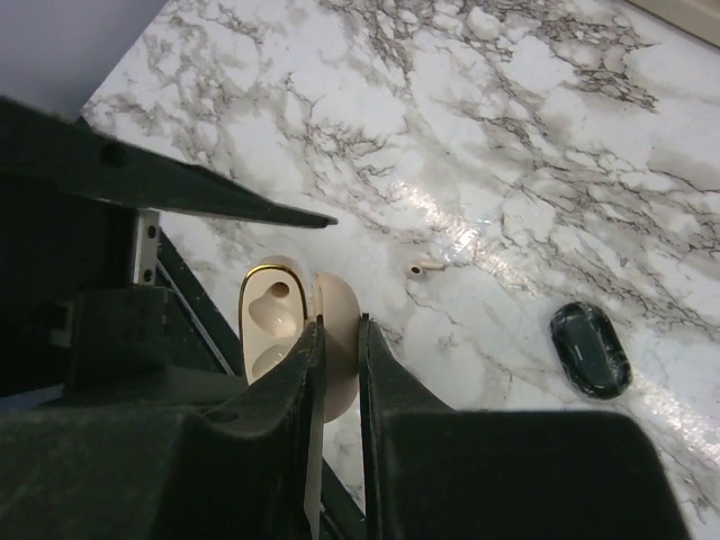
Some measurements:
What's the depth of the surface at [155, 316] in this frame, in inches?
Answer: 7.8
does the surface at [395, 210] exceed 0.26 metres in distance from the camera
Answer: Yes
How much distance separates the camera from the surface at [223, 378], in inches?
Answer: 7.3
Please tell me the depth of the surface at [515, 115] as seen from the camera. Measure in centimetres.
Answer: 36.7
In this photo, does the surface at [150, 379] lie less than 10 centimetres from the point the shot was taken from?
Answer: No
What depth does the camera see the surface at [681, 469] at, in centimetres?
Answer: 27.9
